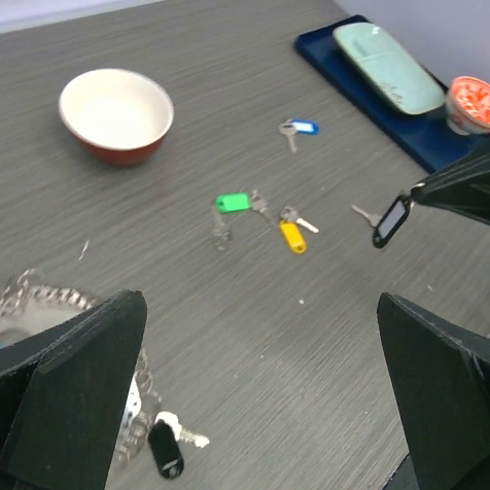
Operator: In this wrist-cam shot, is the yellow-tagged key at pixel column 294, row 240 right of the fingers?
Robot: yes
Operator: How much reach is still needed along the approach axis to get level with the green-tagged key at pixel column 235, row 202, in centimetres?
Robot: 27.7
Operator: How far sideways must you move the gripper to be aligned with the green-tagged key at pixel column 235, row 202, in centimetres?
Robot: left 3.6
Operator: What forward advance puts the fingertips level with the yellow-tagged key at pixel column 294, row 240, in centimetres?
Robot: 24.1
